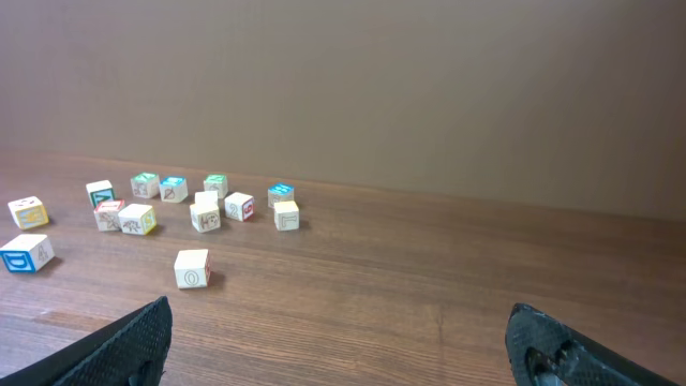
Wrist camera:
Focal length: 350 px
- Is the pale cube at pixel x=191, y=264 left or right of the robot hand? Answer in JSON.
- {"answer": "left"}
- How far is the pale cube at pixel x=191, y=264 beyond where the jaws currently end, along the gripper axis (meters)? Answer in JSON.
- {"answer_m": 0.224}
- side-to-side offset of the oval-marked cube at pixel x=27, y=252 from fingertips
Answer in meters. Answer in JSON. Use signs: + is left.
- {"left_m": 0.337}
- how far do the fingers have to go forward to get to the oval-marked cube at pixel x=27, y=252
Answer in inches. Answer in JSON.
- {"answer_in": 9.3}
